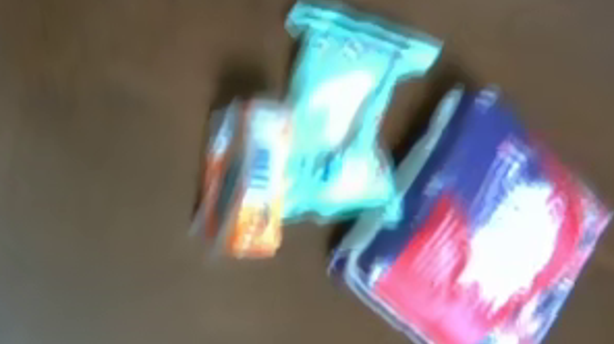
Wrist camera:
Find the depth of the purple pack located at (478,233). Report lengths in cm. Answer in JSON.

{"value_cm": 39.1}

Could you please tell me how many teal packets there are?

There is one teal packet.

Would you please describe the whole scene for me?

The photo is a blurry view of a few packaged items lying close together on a plain brown surface. A shiny teal packet sits between a small orange and white item on the left and a larger purple, red and white pack on the right. Bright glare reflects off the glossy wrapping.

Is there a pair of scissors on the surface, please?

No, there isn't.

